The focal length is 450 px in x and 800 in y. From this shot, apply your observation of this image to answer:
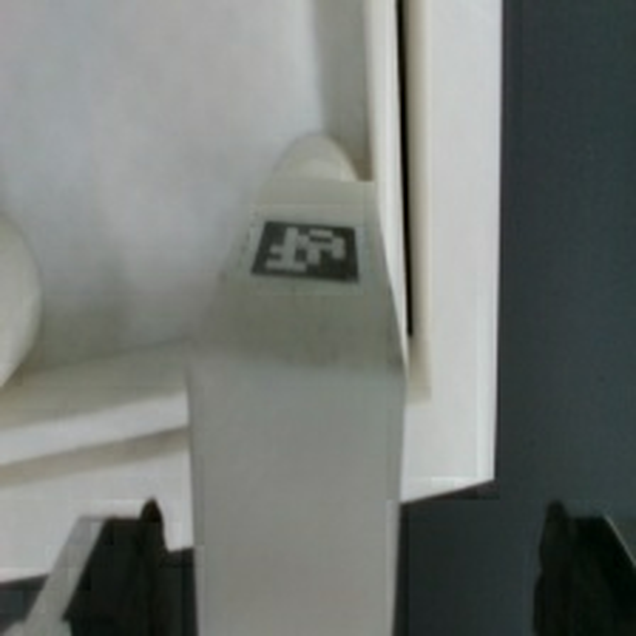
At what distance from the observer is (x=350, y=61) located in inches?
5.84

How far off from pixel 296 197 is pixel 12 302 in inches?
3.98

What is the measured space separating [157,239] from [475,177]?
107 mm

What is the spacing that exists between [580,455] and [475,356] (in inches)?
2.88

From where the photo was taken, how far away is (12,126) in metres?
0.150

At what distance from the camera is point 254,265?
0.085m

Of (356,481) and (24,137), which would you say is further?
(24,137)

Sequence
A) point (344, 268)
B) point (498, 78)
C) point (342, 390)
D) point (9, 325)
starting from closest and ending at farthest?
point (342, 390) < point (344, 268) < point (498, 78) < point (9, 325)

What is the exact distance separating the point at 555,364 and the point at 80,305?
6.97 inches

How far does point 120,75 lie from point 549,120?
14.4 centimetres

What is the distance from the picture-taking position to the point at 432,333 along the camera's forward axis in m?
0.139

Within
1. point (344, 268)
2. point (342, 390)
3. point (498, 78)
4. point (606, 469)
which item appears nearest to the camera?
point (342, 390)

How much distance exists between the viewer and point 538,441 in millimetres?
180

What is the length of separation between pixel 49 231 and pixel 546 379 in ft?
0.607

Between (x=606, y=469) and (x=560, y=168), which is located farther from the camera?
(x=606, y=469)

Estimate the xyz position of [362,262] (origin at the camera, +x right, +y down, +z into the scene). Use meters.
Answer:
(0.008, -0.006, 0.089)

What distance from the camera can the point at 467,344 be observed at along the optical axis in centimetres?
14.0

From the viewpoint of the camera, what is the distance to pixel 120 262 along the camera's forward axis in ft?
0.524

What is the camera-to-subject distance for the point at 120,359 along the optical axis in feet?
0.534

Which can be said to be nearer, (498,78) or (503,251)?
(498,78)

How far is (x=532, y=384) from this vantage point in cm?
17.5

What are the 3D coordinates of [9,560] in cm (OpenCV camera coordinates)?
(-10.6, 4.7, 15.1)

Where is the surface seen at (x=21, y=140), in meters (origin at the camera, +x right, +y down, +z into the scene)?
(-0.101, -0.033, 0.151)
